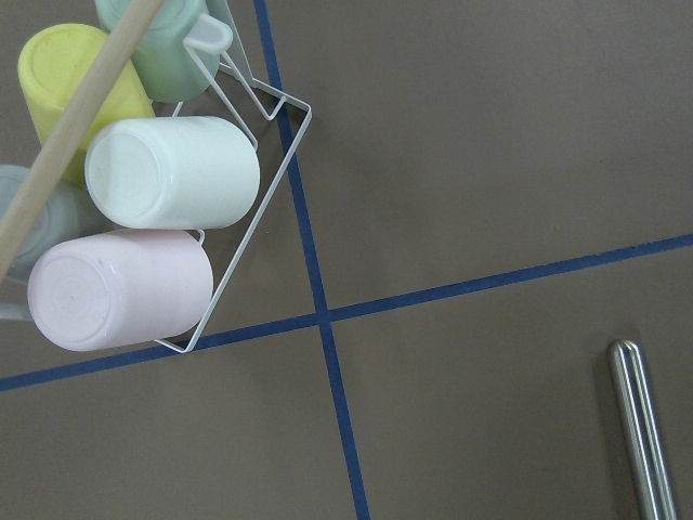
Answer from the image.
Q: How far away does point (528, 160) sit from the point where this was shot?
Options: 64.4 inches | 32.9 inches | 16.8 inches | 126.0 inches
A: 16.8 inches
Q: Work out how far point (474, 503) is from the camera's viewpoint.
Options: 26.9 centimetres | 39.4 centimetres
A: 39.4 centimetres
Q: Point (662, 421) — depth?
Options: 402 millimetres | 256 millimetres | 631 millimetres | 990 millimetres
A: 402 millimetres
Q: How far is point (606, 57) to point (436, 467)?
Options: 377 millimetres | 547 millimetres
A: 377 millimetres
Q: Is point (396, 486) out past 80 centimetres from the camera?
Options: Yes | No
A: No
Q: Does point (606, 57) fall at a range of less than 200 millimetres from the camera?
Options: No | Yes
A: No
